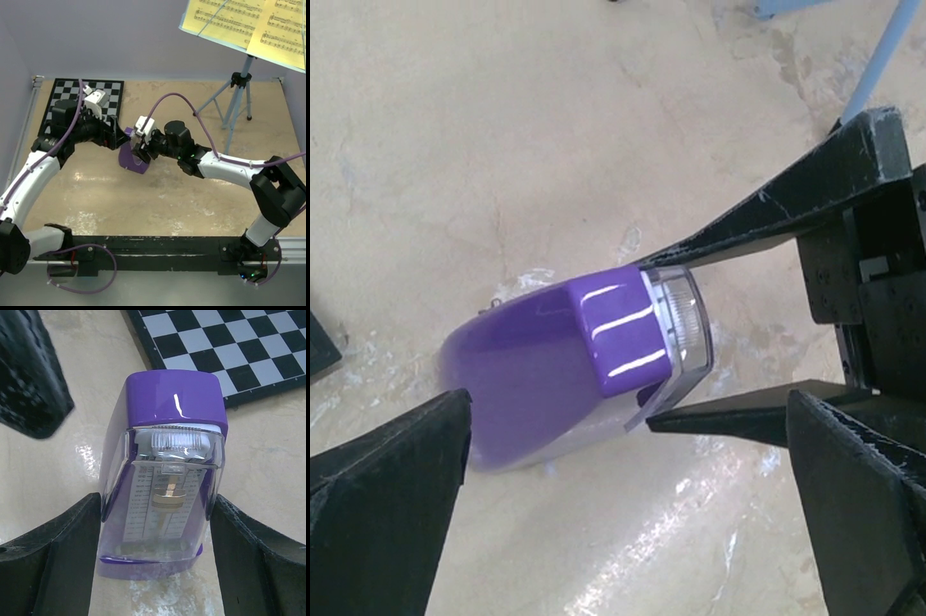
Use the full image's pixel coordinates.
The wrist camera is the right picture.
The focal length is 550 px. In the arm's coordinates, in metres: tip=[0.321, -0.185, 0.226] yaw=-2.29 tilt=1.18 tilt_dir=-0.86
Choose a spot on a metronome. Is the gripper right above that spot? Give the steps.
Metronome: at (553, 367)
Where the gripper would land: (592, 418)
Gap right in the image ≈ -0.014 m
Gap up in the image ≈ 0.016 m
Image right, in the arm's axes = (cos(yaw), sin(yaw)) = (cos(-2.29), sin(-2.29)) = (-0.659, -0.752)
Image up, in the arm's axes = (-sin(yaw), cos(yaw)) = (0.752, -0.659)
Move = gap right × image right + gap up × image up = -0.014 × (-0.659, -0.752) + 0.016 × (0.752, -0.659) = (0.021, 0.000) m
New position = tip + move = (0.321, -0.185) + (0.021, 0.000) = (0.342, -0.185) m
Distance to move = √(0.021² + 0.000²) = 0.021 m
Lined up (within 0.02 m)? 0.021 ≥ 0.02, so no
